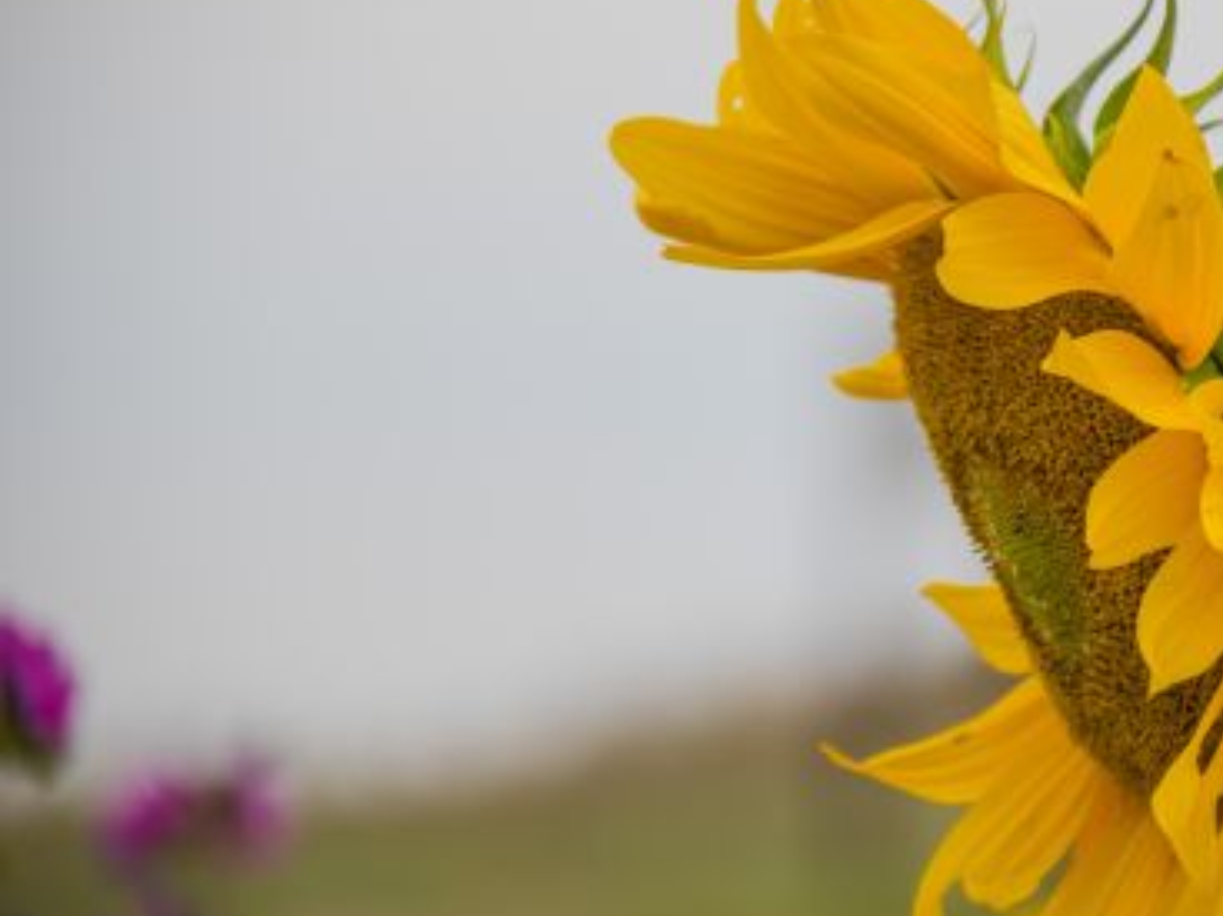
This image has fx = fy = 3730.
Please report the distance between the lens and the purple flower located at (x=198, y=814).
103.5 centimeters

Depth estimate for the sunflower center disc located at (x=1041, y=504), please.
57.4 centimeters

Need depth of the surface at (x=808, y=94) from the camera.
57.0 centimeters

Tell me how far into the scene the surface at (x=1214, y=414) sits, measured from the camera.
54.2 centimeters

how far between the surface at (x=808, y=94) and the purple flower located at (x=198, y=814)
52.6 centimeters

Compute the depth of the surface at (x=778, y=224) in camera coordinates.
59.2 centimeters

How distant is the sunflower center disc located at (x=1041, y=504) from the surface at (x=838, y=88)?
7.1 centimeters

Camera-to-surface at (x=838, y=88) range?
56.5 centimeters

